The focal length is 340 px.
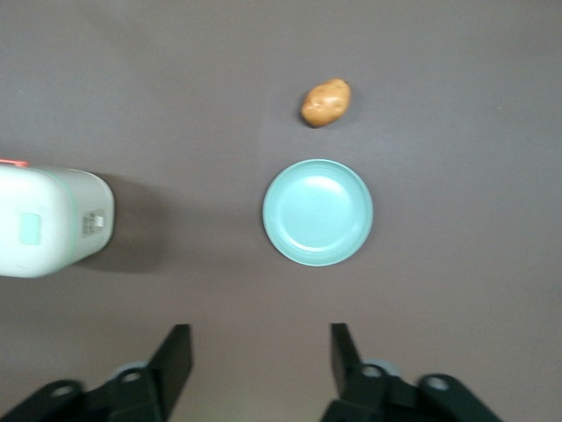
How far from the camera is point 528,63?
2.009ft

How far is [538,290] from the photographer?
66.2 cm

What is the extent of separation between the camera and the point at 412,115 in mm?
626

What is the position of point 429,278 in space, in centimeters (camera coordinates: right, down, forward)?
(28.5, 13.1, 66.2)

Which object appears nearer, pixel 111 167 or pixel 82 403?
pixel 82 403

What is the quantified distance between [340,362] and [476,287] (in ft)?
2.172

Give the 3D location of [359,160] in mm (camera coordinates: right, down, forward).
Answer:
(140, -96, 637)

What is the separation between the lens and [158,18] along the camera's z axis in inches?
24.12

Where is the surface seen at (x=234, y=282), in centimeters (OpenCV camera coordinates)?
(-9.9, 14.0, 66.9)

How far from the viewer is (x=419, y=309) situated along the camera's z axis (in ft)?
2.199

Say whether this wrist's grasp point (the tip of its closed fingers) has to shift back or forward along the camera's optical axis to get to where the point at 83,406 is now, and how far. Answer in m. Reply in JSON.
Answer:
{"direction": "back", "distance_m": 0.058}

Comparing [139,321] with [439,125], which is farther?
[139,321]

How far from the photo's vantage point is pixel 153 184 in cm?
64.8

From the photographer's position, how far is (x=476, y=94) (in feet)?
2.033

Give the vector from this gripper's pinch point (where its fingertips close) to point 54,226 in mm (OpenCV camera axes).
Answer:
(-321, -32, 327)

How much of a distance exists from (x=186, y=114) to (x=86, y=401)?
1.954 ft

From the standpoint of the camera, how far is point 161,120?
2.077 ft

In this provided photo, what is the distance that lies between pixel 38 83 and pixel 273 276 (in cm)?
57.5

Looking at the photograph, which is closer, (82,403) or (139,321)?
(82,403)

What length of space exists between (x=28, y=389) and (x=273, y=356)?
518mm

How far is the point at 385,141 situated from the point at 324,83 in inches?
6.18

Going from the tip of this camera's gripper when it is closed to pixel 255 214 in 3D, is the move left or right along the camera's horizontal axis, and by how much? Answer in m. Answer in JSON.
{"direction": "left", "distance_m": 0.048}

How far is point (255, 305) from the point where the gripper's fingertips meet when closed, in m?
0.538

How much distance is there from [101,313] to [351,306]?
0.505 m

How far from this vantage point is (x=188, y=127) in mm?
634
